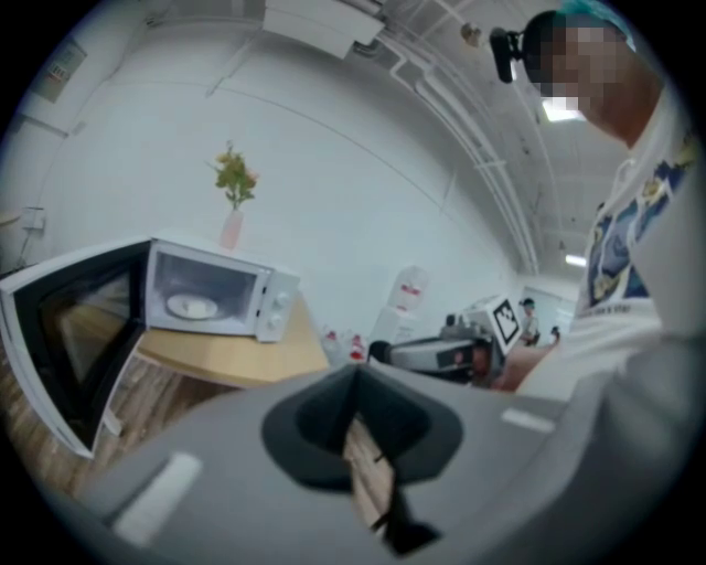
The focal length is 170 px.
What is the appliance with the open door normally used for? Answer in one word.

Heating

What's the difference between how far the spot at pixel 408,192 is and how far the microwave at 215,298 is from the camera? A rough figure will do.

103 cm

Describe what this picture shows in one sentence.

A fisheye view of a white-walled room shows an open white microwave on a wooden-topped table, a pink vase of flowers behind it, and a person in a patterned white top on the right, with grey and black gripper parts in the foreground.

How much deeper does the spot at pixel 487,202 sit in the image than the spot at pixel 280,184? A rough figure will do.

120 cm

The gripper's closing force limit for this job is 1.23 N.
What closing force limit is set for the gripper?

1.23 N

